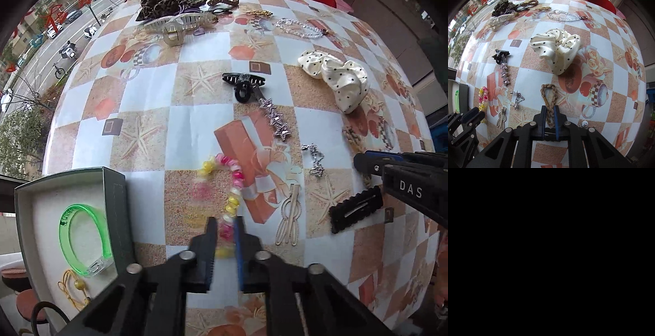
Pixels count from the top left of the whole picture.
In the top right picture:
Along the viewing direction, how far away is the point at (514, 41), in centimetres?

14.5 centimetres

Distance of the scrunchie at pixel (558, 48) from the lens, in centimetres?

9.5 centimetres

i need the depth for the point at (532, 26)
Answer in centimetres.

14.6 centimetres

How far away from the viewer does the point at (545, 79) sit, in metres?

0.136 metres

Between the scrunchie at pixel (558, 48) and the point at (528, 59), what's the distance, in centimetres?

6.7 centimetres

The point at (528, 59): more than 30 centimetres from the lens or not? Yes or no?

No

